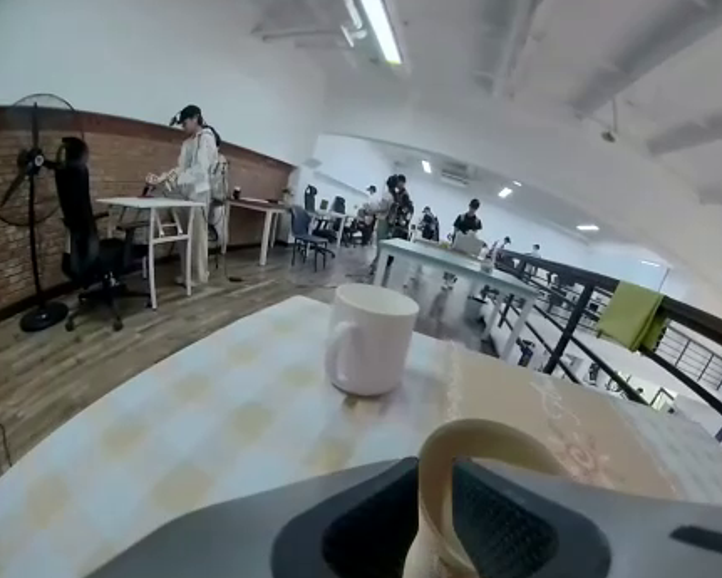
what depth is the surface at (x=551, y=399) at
about 26.7 cm
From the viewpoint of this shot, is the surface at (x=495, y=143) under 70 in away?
no
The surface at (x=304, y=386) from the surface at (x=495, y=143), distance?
about 437.4 cm
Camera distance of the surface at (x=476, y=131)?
about 339.5 cm
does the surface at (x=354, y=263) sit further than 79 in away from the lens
yes
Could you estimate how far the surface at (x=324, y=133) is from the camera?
about 425.2 cm
